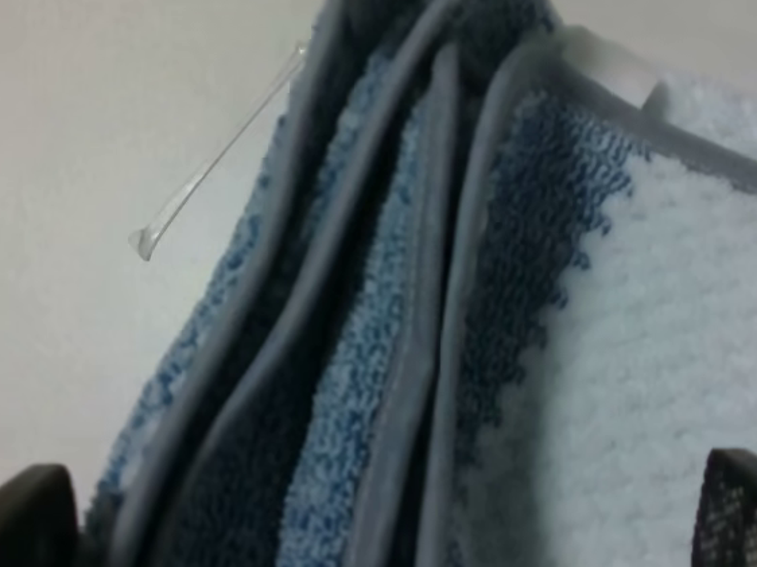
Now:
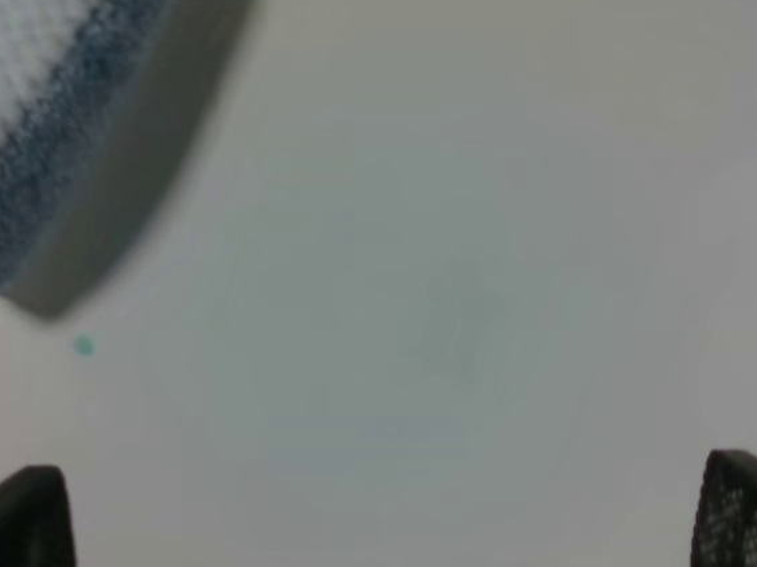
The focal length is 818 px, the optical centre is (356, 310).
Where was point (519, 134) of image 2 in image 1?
out of view
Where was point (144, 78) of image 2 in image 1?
out of view
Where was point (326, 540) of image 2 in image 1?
out of view
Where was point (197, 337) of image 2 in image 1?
out of view
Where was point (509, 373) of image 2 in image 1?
out of view
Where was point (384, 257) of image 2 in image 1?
out of view
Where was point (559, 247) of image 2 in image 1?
out of view
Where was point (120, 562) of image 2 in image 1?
out of view
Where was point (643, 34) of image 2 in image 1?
out of view
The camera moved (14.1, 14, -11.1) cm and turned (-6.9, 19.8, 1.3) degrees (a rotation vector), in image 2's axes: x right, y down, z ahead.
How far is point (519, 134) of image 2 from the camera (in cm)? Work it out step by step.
Match in image 1: out of view, so can't triangulate
Depth by eye: about 34.7 cm
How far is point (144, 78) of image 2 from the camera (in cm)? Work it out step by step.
Match in image 1: out of view, so can't triangulate
Depth by eye: about 33.2 cm
